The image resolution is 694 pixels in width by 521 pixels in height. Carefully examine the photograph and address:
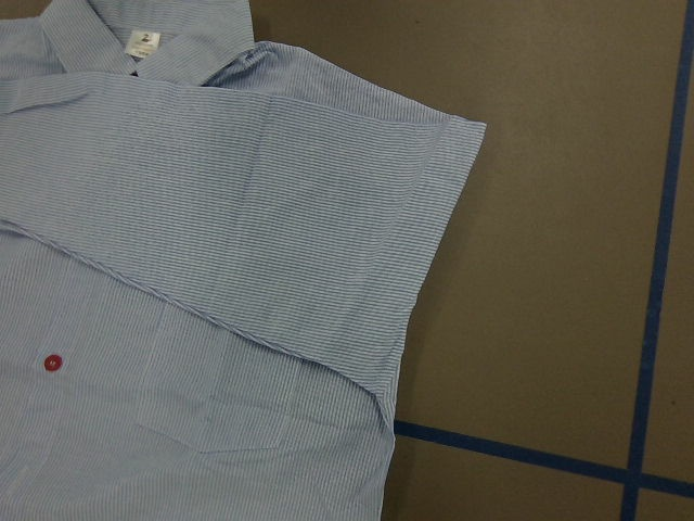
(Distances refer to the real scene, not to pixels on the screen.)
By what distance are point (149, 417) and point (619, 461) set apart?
1.113 feet

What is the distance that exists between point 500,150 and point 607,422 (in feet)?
0.706

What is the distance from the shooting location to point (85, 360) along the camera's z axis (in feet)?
1.250

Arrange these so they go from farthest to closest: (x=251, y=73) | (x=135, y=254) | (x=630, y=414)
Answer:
(x=251, y=73)
(x=135, y=254)
(x=630, y=414)

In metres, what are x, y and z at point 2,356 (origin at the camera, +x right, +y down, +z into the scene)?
(-0.267, 0.075, 0.386)

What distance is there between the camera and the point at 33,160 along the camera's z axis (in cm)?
41.3

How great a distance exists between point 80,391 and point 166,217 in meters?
0.146

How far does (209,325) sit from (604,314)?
0.965 ft

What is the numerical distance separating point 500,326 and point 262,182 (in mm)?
211

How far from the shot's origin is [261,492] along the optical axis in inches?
14.08

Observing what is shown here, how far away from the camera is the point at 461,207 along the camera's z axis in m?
0.389

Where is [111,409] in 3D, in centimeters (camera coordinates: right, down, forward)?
(-17.8, 11.3, 37.6)

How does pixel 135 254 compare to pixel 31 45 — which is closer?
pixel 135 254

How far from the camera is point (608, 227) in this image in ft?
1.241

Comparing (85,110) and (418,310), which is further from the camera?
(85,110)

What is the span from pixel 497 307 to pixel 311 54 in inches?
9.97

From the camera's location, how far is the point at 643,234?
1.233ft

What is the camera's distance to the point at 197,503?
359 mm

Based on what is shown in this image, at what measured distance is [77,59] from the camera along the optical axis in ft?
1.394

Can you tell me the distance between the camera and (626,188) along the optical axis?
1.255ft

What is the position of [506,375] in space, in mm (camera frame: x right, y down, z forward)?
(115, 84, 365)

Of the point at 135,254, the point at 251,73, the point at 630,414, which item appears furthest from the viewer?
the point at 251,73
